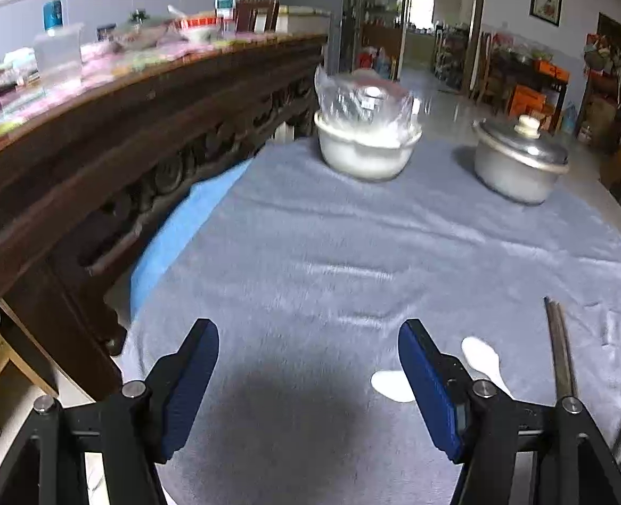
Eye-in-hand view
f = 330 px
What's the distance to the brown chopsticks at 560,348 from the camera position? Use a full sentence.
The range from the camera to the brown chopsticks at 560,348 is 28.2 cm.
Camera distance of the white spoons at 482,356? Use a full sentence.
From where the picture was taken, the white spoons at 482,356 is about 28.3 cm away.
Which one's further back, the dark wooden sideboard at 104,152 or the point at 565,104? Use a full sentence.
Of the two, the dark wooden sideboard at 104,152 and the point at 565,104, the farther is the point at 565,104.
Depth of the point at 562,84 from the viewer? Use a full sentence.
Looking through the camera, the point at 562,84 is about 267.7 cm away.
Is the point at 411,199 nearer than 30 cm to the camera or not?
no
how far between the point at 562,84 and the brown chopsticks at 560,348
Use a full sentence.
From the point at 562,84 to the brown chopsticks at 560,348 it is 423.5 cm.
